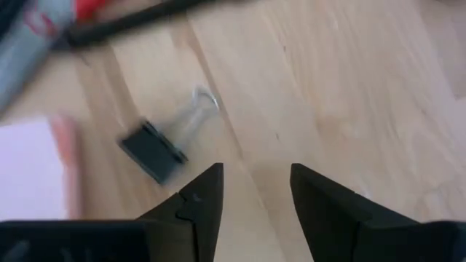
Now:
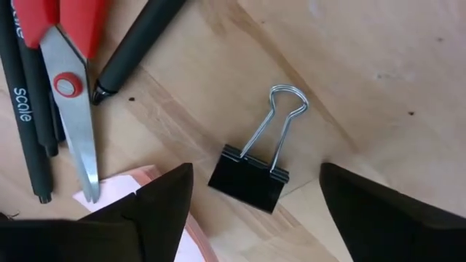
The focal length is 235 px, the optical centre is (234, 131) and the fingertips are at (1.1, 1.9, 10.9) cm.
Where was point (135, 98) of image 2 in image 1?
[90, 63]
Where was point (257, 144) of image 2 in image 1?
[171, 127]
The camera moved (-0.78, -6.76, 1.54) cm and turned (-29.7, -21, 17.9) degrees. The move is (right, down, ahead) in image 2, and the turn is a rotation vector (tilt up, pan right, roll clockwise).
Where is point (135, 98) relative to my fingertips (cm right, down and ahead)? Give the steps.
Match in image 1: (90, 63)
Lens distortion: small
With the camera's turn undone = (90, 63) rotated by (29.7, 21, -17.9) degrees = (135, -32)
Parallax in y = -32 − 98 = -130 px
Pixels from centre = -32 − 131 = -163 px
Depth = (focal length × move down − pixels from centre × move ahead) ÷ parallax = (235 × (-6.76) − (-163) × 1.54) ÷ (-130) = (-1588.6 − (-251.02)) ÷ (-130) = -1337.58 ÷ (-130) = 10.3 cm
Right of the camera = (x − centre x) × depth ÷ focal length = (135 − 234) × 10.3 ÷ 235 = -4.3 cm
Down from the camera = (y − centre y) × depth ÷ focal length = (98 − 131) × 10.3 ÷ 235 = -1.4 cm
Offset = (right, down, depth) − fingertips = (-4.3, -1.4, 10.3) − (1.1, 1.9, 10.9) = (-5.4, -3.3, -0.6) cm
Between the fingers? no
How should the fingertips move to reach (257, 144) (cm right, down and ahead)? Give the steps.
Match in image 1: (171, 127)
Lens distortion: small
With the camera's turn undone = (171, 127) rotated by (29.7, 21, -17.9) degrees = (238, 4)
Parallax in y = 4 − 144 = -140 px
Pixels from centre = 4 − 131 = -127 px
Depth = (focal length × move down − pixels from centre × move ahead) ÷ parallax = (235 × (-6.76) − (-127) × 1.54) ÷ (-140) = (-1588.6 − (-195.58)) ÷ (-140) = -1393.02 ÷ (-140) = 10.0 cm
Right of the camera = (x − centre x) × depth ÷ focal length = (257 − 234) × 10.0 ÷ 235 = 1.0 cm
Down from the camera = (y − centre y) × depth ÷ focal length = (144 − 131) × 10.0 ÷ 235 = 0.6 cm
Offset = (right, down, depth) − fingertips = (1.0, 0.6, 10.0) − (1.1, 1.9, 10.9) = (-0.1, -1.3, -0.9) cm
Between the fingers? maybe
